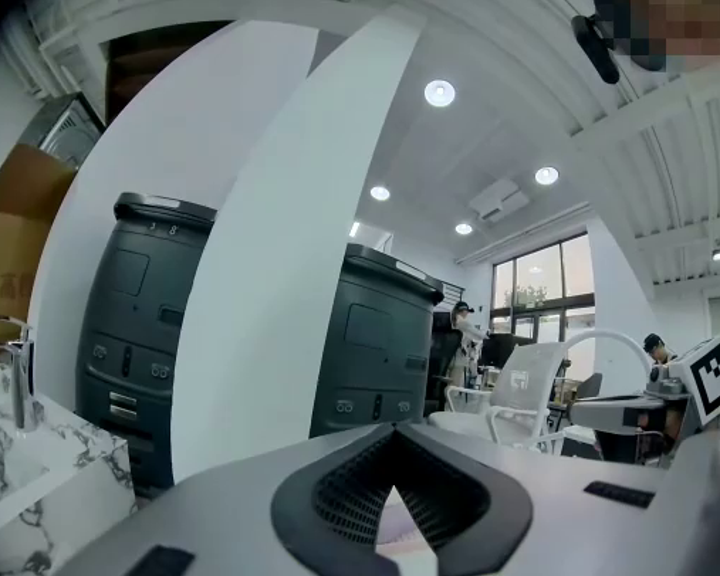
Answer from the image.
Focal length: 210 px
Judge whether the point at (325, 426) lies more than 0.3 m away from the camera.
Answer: Yes.
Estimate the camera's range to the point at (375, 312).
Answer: 0.68 m.
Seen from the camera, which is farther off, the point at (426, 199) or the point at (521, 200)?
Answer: The point at (426, 199).
